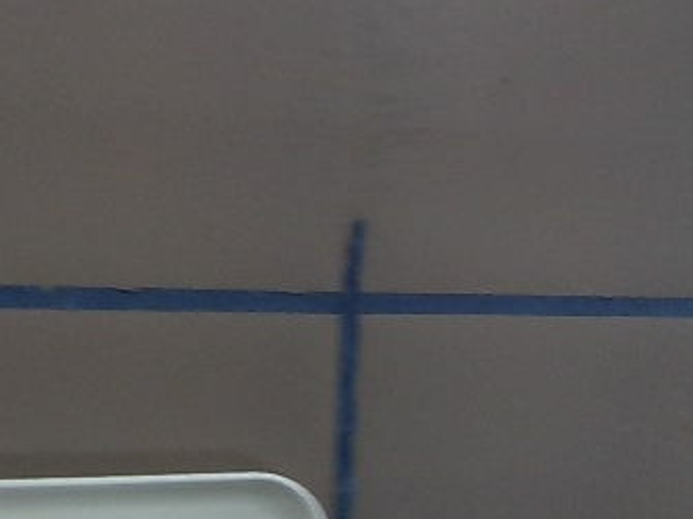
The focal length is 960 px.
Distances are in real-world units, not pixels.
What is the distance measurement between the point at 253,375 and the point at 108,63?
148 millimetres

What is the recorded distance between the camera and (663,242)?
1.605 ft

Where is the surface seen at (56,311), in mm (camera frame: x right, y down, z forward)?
(-119, 21, 389)

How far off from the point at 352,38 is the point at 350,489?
203mm

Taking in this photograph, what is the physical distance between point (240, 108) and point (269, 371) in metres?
0.116

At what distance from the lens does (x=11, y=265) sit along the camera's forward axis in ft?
1.261

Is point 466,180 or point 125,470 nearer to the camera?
point 125,470

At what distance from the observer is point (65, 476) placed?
38.4 cm

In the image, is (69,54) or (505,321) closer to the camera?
(69,54)

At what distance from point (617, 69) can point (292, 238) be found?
0.628 feet

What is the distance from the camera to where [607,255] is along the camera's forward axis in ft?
1.567

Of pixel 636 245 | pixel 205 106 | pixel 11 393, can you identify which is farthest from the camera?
pixel 636 245

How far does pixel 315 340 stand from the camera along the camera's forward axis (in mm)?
424

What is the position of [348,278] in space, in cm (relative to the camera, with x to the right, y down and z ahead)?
(0.1, 0.8, 43.2)

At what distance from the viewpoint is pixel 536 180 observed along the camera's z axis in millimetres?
468

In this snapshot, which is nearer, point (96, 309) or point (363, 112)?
point (96, 309)

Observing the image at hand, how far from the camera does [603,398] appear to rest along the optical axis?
470 millimetres

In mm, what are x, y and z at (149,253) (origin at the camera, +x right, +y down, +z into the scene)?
(-83, -3, 404)

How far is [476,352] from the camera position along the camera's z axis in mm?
450

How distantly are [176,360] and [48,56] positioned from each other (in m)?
0.139

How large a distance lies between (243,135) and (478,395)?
0.527 feet

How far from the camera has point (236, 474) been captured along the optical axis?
397 mm

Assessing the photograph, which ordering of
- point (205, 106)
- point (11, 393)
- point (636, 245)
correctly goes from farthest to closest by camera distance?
point (636, 245) > point (205, 106) > point (11, 393)
